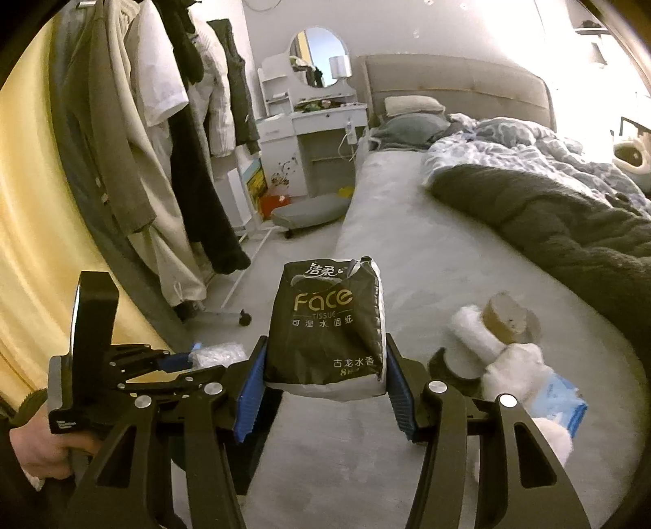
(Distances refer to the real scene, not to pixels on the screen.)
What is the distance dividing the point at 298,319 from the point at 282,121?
1.639 m

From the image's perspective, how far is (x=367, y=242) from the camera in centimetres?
40.7

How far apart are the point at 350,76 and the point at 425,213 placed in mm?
1496

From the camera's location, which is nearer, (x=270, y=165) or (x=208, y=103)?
(x=208, y=103)

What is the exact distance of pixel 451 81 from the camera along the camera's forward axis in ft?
3.645

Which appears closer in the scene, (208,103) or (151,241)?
(151,241)

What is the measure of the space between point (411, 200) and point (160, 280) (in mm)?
674

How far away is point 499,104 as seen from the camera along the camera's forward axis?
1084 mm

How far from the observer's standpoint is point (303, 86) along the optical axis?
143.7 cm

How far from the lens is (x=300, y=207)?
1427mm

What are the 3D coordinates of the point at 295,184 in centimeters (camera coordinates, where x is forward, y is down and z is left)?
(166.6, -62.5, 20.6)

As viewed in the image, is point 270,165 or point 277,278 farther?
point 270,165

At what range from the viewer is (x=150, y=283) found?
621mm

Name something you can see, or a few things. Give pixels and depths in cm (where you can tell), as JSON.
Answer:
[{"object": "cardboard roll core", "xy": [507, 318], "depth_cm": 17.4}, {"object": "blue-white wrapper", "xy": [564, 401]}, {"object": "white dressing table", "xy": [313, 134]}, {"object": "rack", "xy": [220, 317], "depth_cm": 94.8}, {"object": "dark grey blanket", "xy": [549, 220]}, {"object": "black Face tissue pack", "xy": [328, 326], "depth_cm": 10.9}]

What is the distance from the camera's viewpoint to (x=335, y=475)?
5.62 inches

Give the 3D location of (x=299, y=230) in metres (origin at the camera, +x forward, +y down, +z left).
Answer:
(1.431, -0.249, 0.147)

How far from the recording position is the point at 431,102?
1.056 metres

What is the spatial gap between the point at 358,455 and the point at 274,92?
202.1 centimetres
